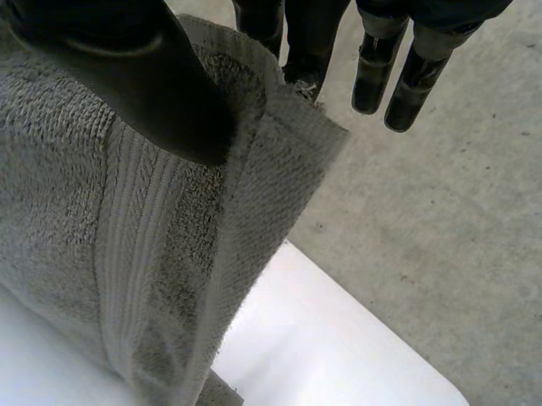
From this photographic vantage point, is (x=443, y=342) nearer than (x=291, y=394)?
No

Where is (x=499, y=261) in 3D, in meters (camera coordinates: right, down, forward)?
(0.421, 0.112, 0.602)

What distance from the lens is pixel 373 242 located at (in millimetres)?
701

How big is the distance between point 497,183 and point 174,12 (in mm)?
874

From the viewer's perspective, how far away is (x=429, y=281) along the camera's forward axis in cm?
65.7

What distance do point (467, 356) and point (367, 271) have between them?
242mm

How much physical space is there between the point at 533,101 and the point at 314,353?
1.845 ft

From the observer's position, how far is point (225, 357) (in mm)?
465

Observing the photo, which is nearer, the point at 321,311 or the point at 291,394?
the point at 291,394

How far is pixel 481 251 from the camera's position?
612mm

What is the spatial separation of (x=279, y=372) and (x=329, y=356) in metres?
0.11

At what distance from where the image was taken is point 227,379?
44.4 centimetres

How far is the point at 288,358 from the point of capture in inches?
20.28

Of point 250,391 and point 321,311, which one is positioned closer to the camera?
point 250,391

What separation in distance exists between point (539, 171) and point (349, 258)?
0.37 meters

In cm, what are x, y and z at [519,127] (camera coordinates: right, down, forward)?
(43.5, -12.7, 57.2)

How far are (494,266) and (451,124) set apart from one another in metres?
0.27

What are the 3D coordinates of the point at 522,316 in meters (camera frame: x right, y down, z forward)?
(0.457, 0.209, 0.593)

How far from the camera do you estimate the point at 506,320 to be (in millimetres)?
604

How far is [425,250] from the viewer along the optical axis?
25.82 inches

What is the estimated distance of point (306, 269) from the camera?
2.360 feet
